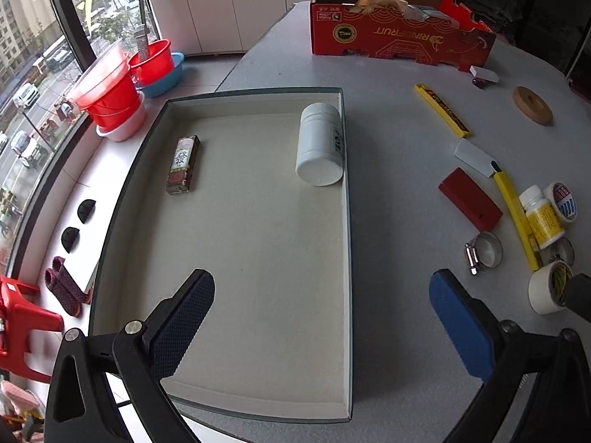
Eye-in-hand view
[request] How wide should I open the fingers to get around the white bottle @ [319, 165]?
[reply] 3.7 centimetres.
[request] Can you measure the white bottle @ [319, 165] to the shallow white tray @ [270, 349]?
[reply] 14.5 centimetres.
